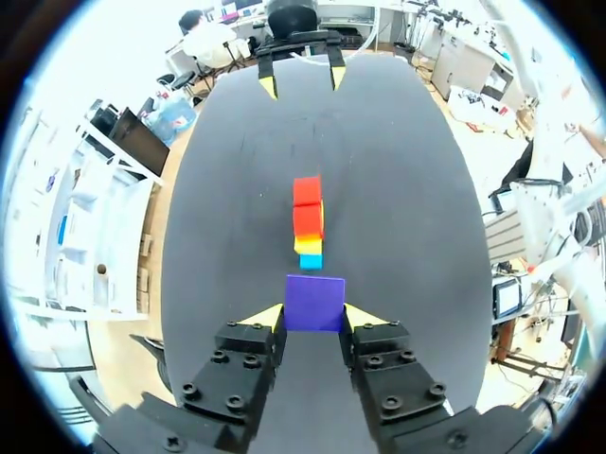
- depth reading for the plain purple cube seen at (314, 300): 9.4 centimeters
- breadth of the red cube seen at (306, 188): 3.0 centimeters
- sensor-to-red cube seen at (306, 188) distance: 22.1 centimeters
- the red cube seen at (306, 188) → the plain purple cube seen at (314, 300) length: 15.1 centimeters
